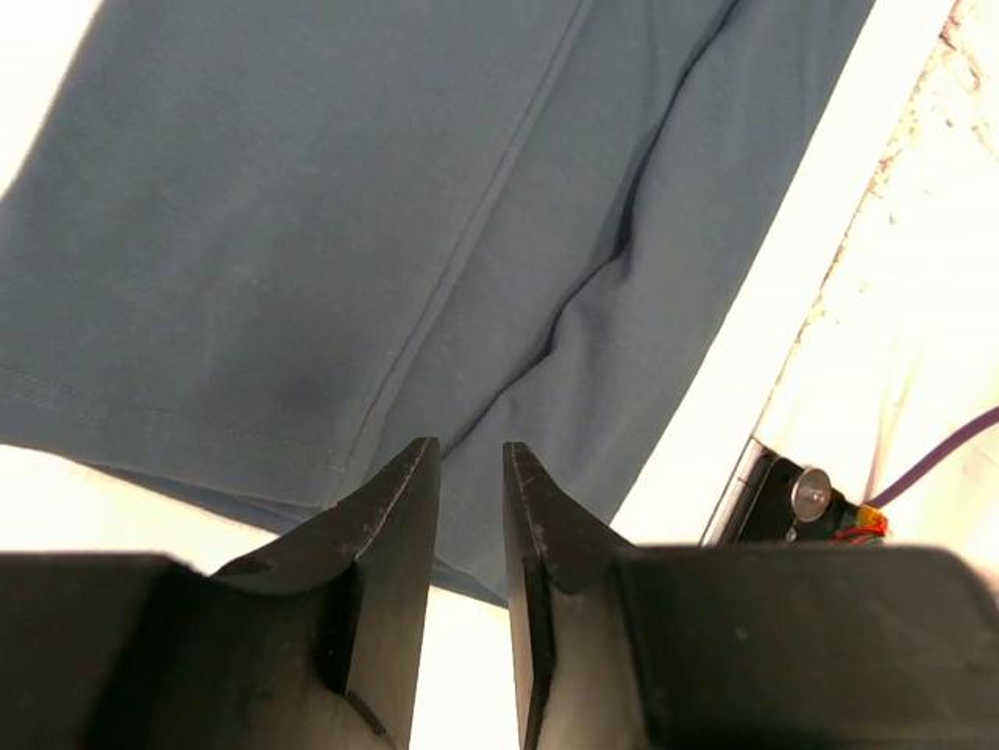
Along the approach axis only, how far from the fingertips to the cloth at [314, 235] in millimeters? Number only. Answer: 96
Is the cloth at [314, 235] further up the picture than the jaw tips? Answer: yes
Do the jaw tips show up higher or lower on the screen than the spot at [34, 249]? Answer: lower
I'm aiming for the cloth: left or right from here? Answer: left
